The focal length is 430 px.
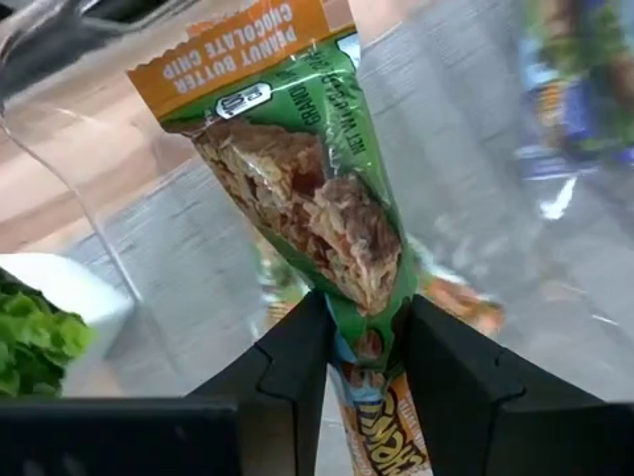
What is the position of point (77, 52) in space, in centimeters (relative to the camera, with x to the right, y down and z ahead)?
(-15.3, -11.9, 27.8)

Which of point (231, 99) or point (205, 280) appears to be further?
point (205, 280)

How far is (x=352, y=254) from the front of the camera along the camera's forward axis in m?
0.083

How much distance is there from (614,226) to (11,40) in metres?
0.390

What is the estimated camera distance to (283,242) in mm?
86

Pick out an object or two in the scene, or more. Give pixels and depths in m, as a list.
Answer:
- green-and-orange granola bar [301, 185]: 0.080 m

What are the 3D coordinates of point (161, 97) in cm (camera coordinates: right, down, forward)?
(-2.9, -2.6, 8.0)

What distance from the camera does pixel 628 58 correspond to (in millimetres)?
229

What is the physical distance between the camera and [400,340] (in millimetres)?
93

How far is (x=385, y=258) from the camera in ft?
0.282

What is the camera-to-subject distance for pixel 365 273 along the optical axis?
3.32 inches

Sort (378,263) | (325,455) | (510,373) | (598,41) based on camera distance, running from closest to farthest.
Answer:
(510,373), (378,263), (598,41), (325,455)

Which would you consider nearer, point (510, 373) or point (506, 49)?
point (510, 373)

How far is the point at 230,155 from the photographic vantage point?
80 mm

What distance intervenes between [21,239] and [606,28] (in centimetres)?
37.7

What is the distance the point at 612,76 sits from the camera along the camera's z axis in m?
0.232

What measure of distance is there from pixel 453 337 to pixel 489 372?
0.042 ft
